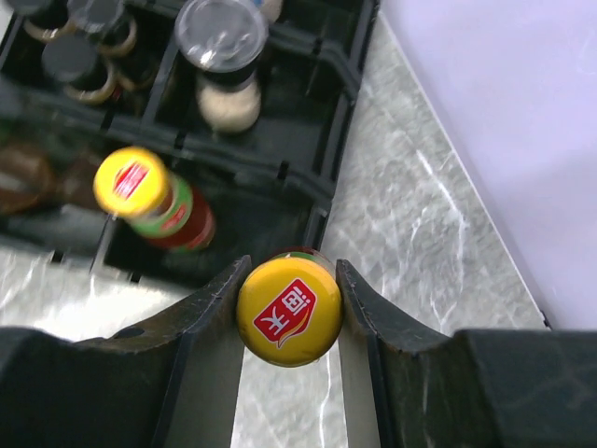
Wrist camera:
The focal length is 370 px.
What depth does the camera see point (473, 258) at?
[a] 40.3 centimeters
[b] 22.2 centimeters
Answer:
[a]
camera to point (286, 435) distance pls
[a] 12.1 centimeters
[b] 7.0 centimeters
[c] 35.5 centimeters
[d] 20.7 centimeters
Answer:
[c]
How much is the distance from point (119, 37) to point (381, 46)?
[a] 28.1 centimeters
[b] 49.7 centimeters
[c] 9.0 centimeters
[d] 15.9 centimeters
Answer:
[a]
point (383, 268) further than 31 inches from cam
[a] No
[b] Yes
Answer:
[a]
